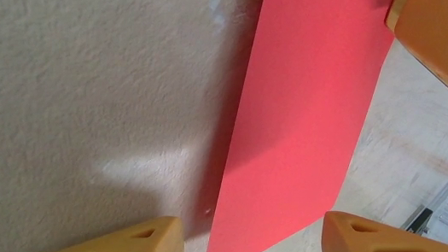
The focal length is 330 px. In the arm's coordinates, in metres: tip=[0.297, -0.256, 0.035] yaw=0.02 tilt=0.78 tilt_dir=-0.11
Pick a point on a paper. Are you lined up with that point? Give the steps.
Paper: at (335, 56)
Going straight down, the gripper lands at: (207, 191)
Gap right in the image ≈ 0.061 m
Gap up in the image ≈ 0.030 m
Image right, in the arm's axes = (cos(yaw), sin(yaw)) = (cos(0.02), sin(0.02)) = (1.000, 0.020)
Image up, in the arm's axes = (-sin(yaw), cos(yaw)) = (-0.020, 1.000)
Move = gap right × image right + gap up × image up = 0.061 × (1.000, 0.020) + 0.030 × (-0.020, 1.000) = (0.060, 0.031) m
Goal = tip + move = (0.297, -0.256) + (0.060, 0.031) = (0.357, -0.225) m
Distance to move = √(0.060² + 0.031²) = 0.068 m
Lined up (within 0.02 m)? 0.068 ≥ 0.02, so no
